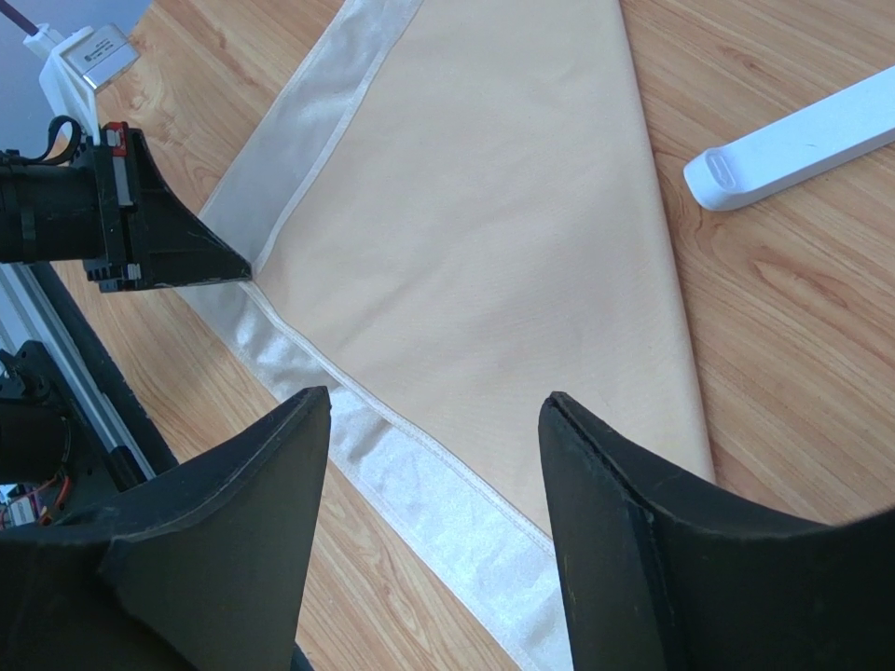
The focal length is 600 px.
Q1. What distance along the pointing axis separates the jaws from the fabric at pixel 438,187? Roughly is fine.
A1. 25 centimetres

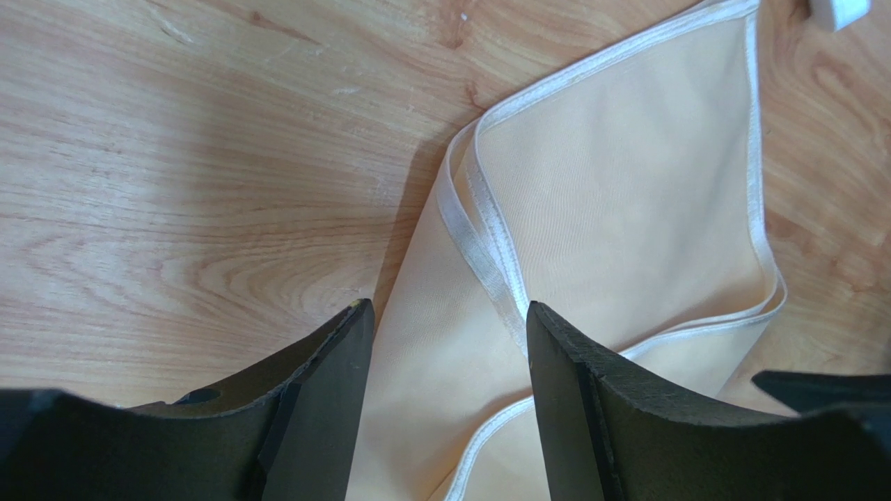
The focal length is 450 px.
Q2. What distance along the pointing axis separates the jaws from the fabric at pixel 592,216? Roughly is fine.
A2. 7 centimetres

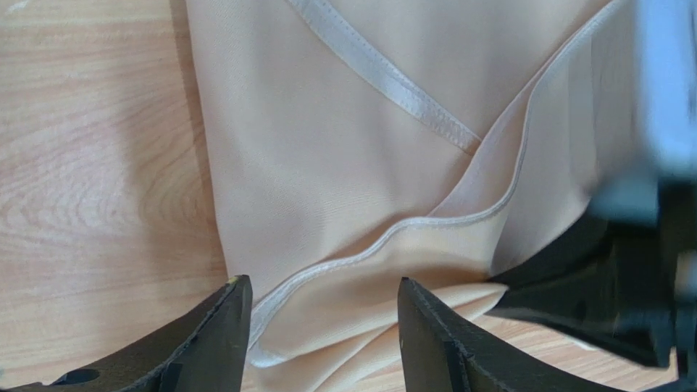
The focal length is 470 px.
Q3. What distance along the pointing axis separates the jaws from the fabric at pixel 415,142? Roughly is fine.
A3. 9 centimetres

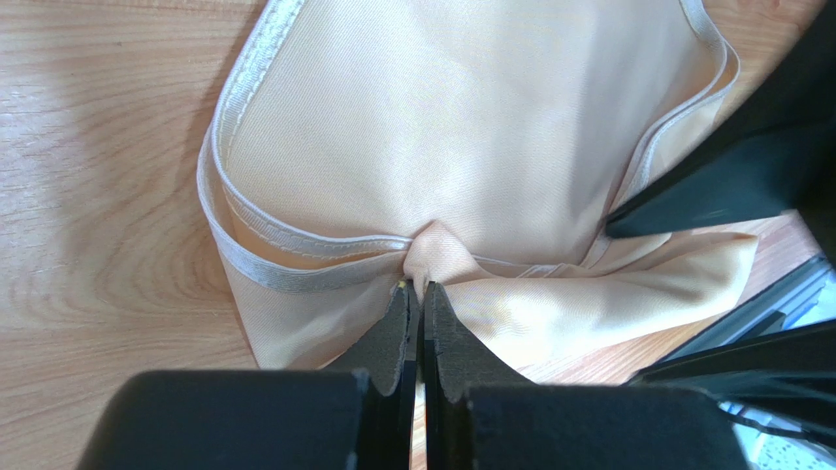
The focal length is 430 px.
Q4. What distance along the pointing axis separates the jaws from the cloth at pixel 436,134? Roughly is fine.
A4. 4 centimetres

